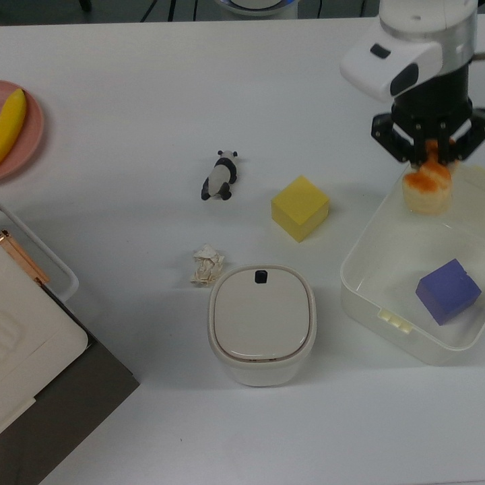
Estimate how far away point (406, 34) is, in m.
0.529
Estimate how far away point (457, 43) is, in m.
0.536
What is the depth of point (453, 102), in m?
0.594
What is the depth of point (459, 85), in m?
0.584
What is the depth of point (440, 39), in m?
0.527
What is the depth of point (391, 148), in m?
0.679
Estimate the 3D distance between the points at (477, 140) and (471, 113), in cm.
3.6
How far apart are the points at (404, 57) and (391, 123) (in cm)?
13.4
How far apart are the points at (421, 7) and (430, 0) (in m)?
0.010
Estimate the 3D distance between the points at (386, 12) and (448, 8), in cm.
5.6
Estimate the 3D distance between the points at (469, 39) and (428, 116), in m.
0.086
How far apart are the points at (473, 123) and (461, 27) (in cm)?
13.9
